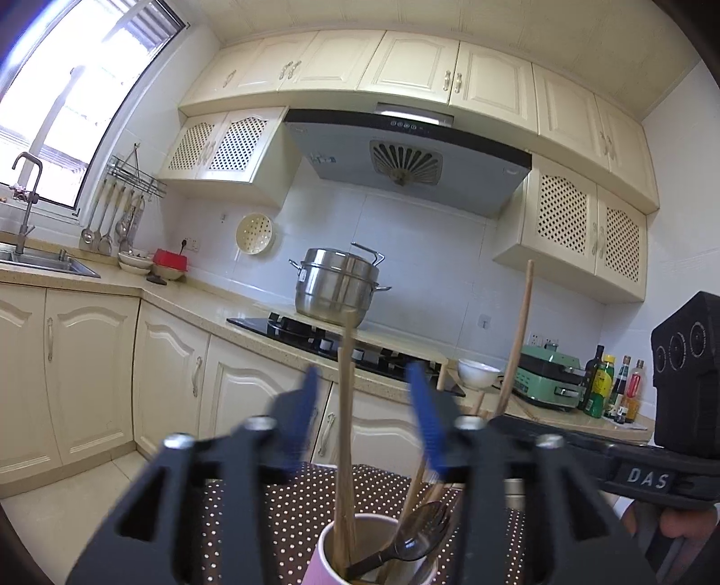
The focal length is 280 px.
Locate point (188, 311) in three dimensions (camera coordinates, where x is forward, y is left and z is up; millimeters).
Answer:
(752, 547, -32)

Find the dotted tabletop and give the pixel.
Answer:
[269, 508]

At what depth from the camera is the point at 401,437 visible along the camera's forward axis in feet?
2.117

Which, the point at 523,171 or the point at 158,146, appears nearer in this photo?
the point at 523,171

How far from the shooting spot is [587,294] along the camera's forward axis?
103.4 cm

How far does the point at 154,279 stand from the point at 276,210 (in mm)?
721

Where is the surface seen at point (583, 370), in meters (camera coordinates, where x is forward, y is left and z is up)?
(0.676, -0.731, -0.229)

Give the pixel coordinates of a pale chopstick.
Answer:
(345, 405)

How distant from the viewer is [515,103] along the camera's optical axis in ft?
2.504

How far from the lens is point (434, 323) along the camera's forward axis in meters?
1.191

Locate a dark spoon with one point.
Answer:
[405, 546]

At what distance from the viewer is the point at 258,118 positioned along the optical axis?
41.57 inches

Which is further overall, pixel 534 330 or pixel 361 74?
pixel 534 330

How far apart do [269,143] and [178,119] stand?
0.770m

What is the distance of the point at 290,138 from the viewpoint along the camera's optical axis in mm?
1154

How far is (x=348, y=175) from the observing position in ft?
3.986

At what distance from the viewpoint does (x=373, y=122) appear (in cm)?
77.3

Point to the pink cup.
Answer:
(328, 553)

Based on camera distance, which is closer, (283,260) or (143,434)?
(143,434)

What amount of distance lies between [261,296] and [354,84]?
1.080 meters

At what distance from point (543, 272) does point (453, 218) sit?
487mm
